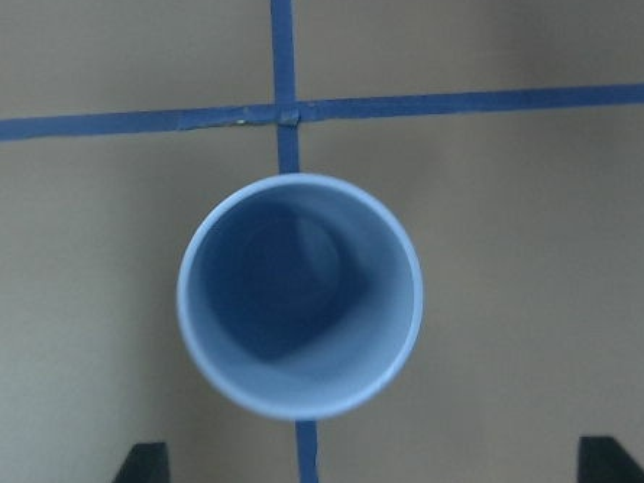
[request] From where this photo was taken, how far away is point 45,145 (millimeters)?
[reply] 308 mm
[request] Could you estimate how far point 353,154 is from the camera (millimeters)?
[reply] 321 mm
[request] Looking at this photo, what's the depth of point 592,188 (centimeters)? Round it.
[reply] 33 cm
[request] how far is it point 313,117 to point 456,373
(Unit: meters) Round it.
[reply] 0.14 m
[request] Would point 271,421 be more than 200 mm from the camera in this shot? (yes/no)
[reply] yes
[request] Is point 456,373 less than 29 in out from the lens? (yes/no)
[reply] yes
